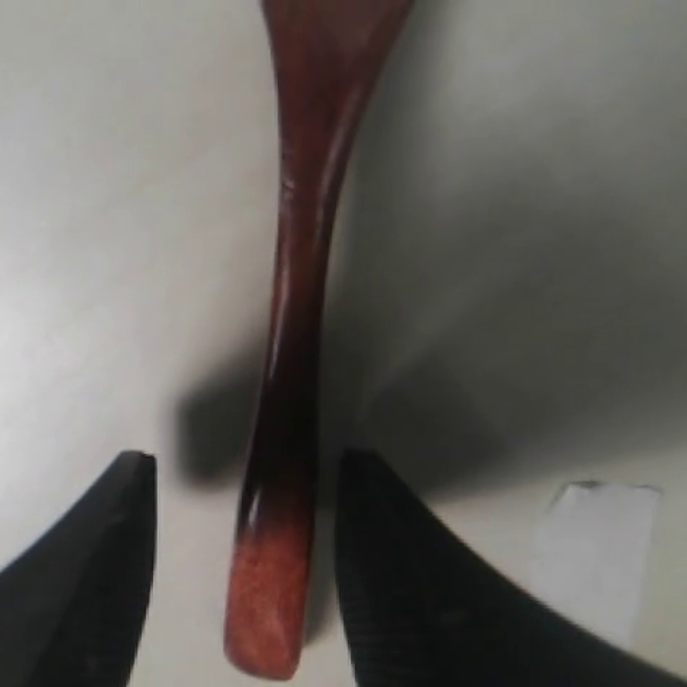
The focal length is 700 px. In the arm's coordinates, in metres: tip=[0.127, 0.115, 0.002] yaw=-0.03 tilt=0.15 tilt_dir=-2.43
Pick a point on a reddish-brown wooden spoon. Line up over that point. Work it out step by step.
Reddish-brown wooden spoon: at (329, 43)
Where the gripper would land: (250, 501)
Error right in the image ≈ 0.008 m
Error up in the image ≈ 0.073 m
Image right, in the arm's axes = (cos(yaw), sin(yaw)) = (cos(-0.03), sin(-0.03)) = (1.000, -0.030)
Image up, in the arm's axes = (-sin(yaw), cos(yaw)) = (0.030, 1.000)
Move = error right · image right + error up · image up = 0.008 · (1.000, -0.030) + 0.073 · (0.030, 1.000) = (0.010, 0.073) m
Goal = tip + move = (0.127, 0.115) + (0.010, 0.073) = (0.137, 0.188) m
Distance to move = √(0.010² + 0.073²) = 0.074 m
Lined up already (within 0.02 m)? 0.074 ≥ 0.02, so no
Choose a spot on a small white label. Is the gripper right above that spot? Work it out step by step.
Small white label: at (593, 540)
Where the gripper would land: (250, 501)
Error right in the image ≈ 0.062 m
Error up in the image ≈ -0.010 m
Image right, in the arm's axes = (cos(yaw), sin(yaw)) = (cos(-0.03), sin(-0.03)) = (1.000, -0.030)
Image up, in the arm's axes = (-sin(yaw), cos(yaw)) = (0.030, 1.000)
Move = error right · image right + error up · image up = 0.062 · (1.000, -0.030) + (-0.010) · (0.030, 1.000) = (0.062, -0.012) m
Goal = tip + move = (0.127, 0.115) + (0.062, -0.012) = (0.189, 0.103) m
Distance to move = √(0.062² + (-0.012)²) = 0.063 m
Lined up (within 0.02 m)? 0.063 ≥ 0.02, so no
